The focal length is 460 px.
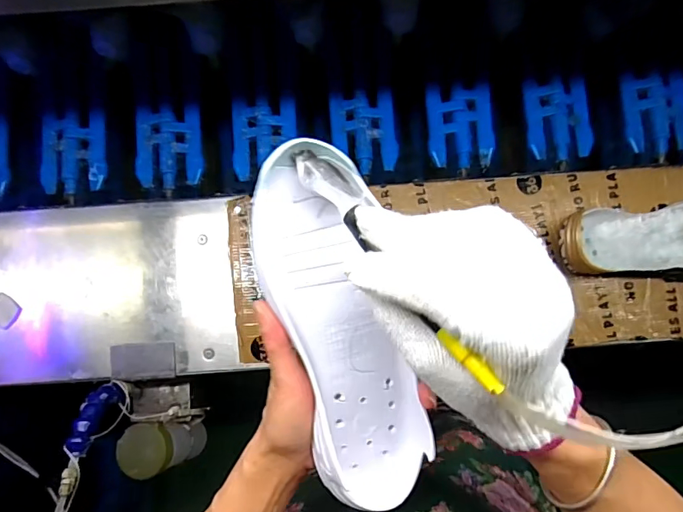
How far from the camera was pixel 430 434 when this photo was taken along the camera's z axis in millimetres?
302

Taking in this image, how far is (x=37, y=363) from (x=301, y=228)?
532mm

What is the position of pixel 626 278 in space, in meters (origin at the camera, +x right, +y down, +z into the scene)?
(0.384, 0.033, 0.624)

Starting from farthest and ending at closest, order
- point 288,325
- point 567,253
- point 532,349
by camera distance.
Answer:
point 567,253 → point 288,325 → point 532,349

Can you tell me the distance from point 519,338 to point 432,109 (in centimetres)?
55.6

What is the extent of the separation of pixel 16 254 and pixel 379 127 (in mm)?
532

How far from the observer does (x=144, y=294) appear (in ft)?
2.03

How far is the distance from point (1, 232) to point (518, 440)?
0.69m

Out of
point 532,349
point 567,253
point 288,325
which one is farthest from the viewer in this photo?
point 567,253

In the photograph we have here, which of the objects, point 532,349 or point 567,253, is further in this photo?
point 567,253

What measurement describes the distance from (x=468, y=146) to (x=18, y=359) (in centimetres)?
69.2

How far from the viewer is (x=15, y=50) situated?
2.226ft

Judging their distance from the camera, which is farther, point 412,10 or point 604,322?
point 412,10

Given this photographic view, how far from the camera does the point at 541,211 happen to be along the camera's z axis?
634mm

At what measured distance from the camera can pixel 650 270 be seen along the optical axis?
604 millimetres

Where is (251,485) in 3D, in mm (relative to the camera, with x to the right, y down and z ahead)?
(-62, 160, 305)

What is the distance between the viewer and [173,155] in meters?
0.67

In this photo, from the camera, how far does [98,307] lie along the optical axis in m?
0.62

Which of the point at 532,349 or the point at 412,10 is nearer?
the point at 532,349

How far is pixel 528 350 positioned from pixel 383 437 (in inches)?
6.59

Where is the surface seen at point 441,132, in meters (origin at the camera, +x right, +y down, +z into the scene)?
(0.144, -0.174, 0.684)

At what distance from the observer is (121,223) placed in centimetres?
62.8

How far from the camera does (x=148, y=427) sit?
0.60m
